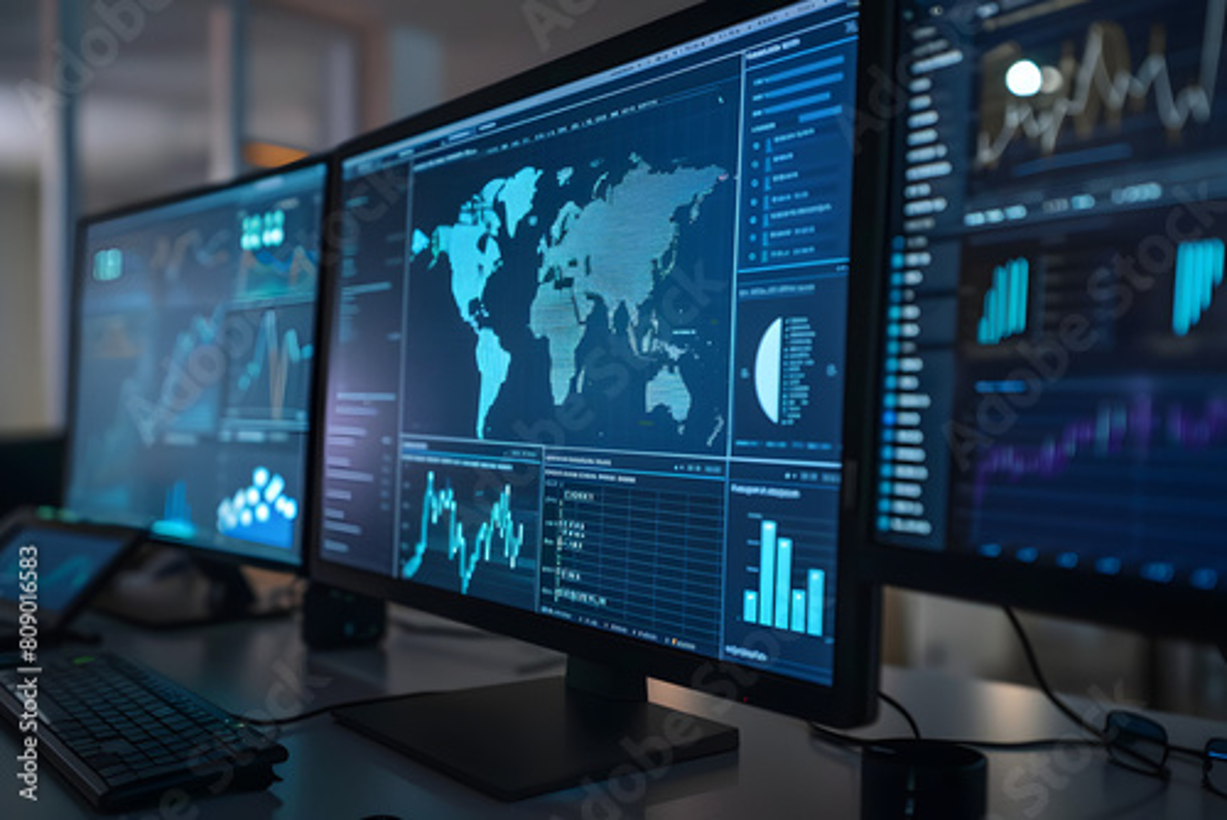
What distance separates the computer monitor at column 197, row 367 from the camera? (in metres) It's roughly 1.326 m from the lens.
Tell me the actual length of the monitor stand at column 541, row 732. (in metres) It comes to about 0.258 m.
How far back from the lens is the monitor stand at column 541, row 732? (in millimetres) The camera is 929 mm from the monitor stand at column 541, row 732.
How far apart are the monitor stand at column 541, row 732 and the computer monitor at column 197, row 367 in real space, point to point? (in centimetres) 57.3 cm or so.
